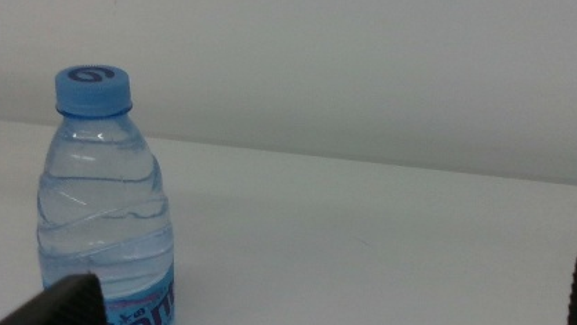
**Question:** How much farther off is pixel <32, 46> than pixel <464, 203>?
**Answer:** 0.097 metres.

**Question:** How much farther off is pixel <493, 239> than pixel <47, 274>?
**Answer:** 0.186 metres.

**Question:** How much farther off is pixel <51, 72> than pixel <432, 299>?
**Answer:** 0.227 metres.

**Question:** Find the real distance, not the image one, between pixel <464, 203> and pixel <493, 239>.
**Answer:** 0.054 metres.

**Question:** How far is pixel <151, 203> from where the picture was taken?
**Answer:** 0.308 metres.

